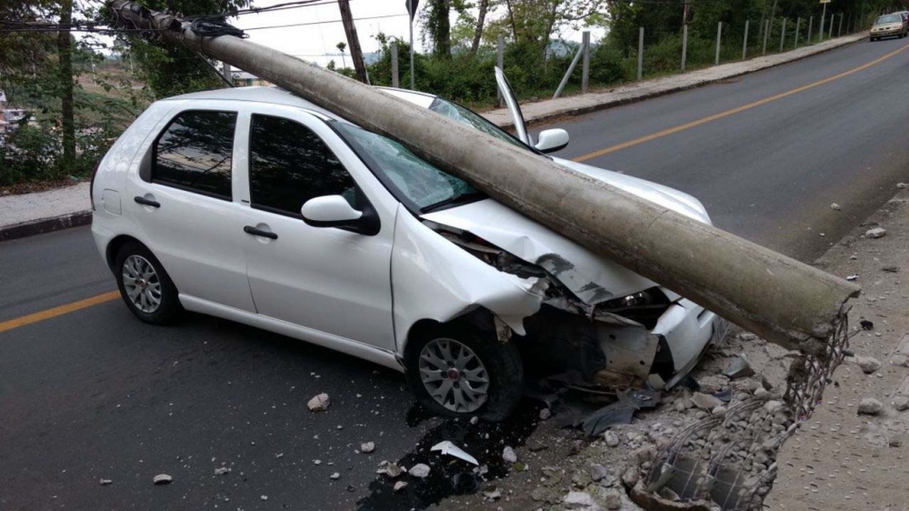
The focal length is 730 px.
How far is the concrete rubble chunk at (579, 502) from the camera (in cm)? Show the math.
Endpoints: (563, 504), (598, 504)
Real size ≈ 15.9 cm
Size in the image = 598 - 563 = 35 px
Distance from the camera = focal length · real size / size in the image = 730 · 15.9 / 35 = 331.6 cm
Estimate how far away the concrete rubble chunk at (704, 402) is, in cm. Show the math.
Endpoints: (692, 395), (721, 405)
Real size ≈ 16.4 cm
Size in the image = √((721 - 692)² + (405 - 395)²) = 31 px
Distance from the camera = focal length · real size / size in the image = 730 · 16.4 / 31 = 386.2 cm
